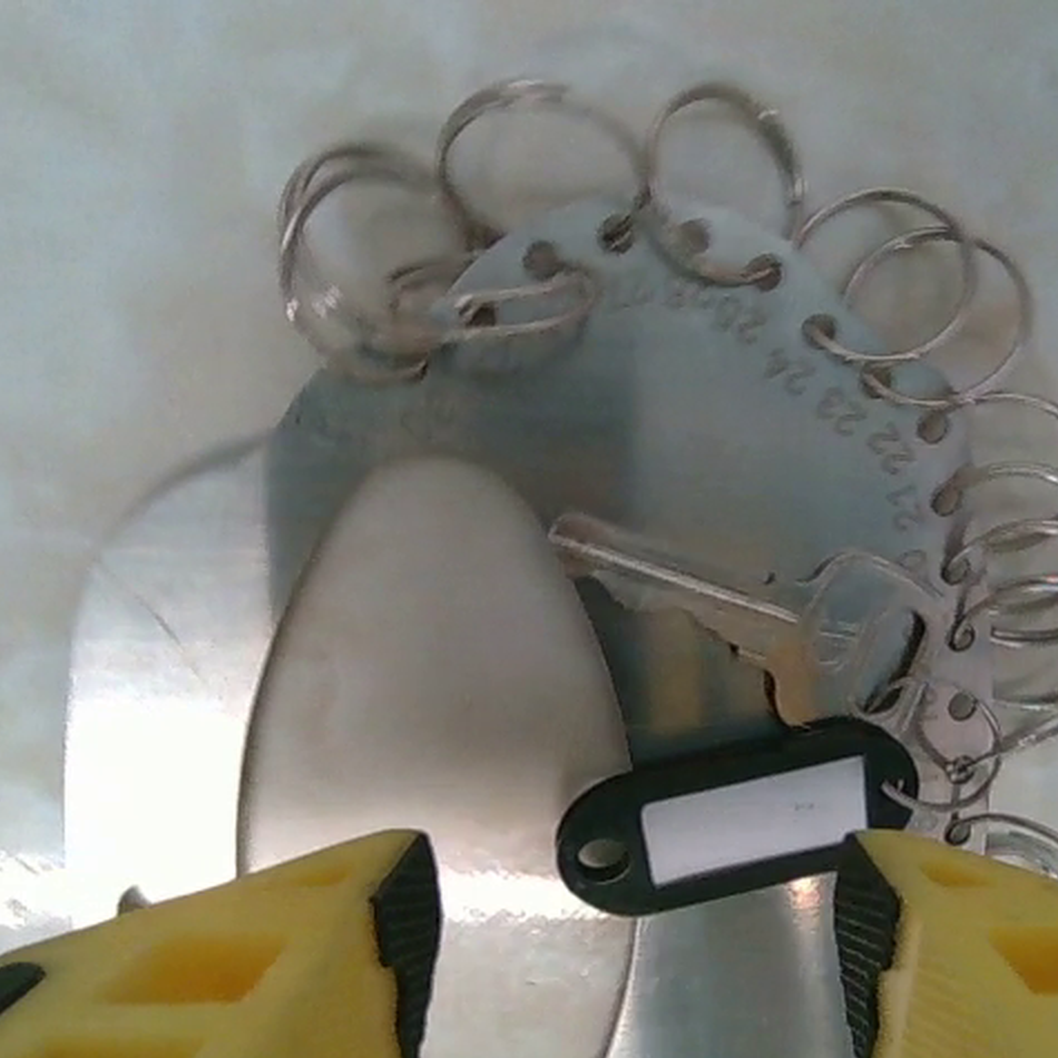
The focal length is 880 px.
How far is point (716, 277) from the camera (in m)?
0.109
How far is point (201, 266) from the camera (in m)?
0.100
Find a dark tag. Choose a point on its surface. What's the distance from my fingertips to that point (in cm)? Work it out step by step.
Where the fingertips would meet: at (639, 875), depth ≈ 9.3 cm
Dark tag: at (733, 814), depth ≈ 11.6 cm
Ahead = object depth − fingertip depth = 11.6 − 9.3 = 2.3 cm
Right of the fingertips ≈ 1.3 cm
Down from the fingertips ≈ 0.0 cm
Straight-line distance = √(ahead² + right² + down²) = √(2.3² + 1.3² + 0.0²) = 2.6 cm
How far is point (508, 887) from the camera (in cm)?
11.9
